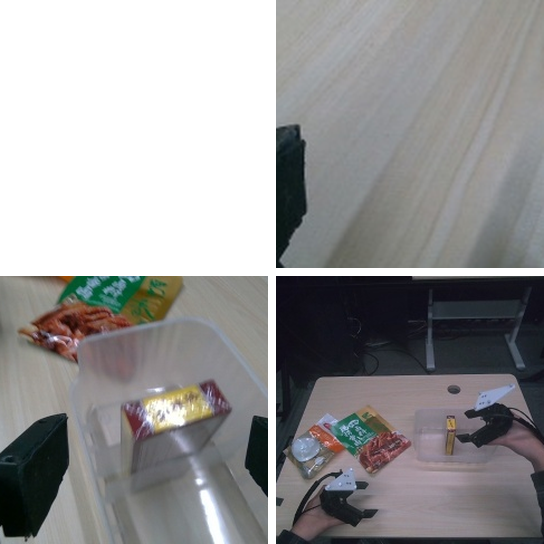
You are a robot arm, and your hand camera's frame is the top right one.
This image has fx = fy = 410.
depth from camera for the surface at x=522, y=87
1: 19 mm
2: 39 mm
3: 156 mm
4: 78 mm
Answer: 3: 156 mm
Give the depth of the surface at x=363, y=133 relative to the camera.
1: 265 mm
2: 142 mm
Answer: 2: 142 mm
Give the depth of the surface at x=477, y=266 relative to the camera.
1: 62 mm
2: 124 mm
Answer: 2: 124 mm
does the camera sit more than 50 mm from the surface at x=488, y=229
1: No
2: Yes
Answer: 2: Yes
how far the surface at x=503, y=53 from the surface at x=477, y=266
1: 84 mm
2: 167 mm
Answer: 1: 84 mm
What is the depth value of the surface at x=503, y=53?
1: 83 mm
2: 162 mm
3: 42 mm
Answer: 2: 162 mm
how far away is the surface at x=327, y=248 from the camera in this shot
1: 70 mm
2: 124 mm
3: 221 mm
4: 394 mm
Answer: 2: 124 mm
